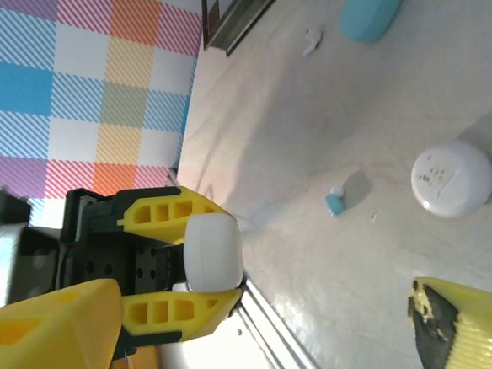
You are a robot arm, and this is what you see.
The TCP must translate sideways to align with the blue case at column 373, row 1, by 9cm to the right.
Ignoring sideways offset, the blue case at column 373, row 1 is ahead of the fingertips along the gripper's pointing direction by 23cm.
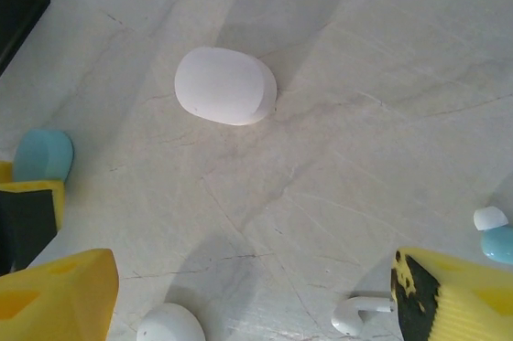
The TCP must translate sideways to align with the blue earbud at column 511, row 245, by 11cm to the right.
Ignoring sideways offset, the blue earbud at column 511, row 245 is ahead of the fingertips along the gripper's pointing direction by 4cm.
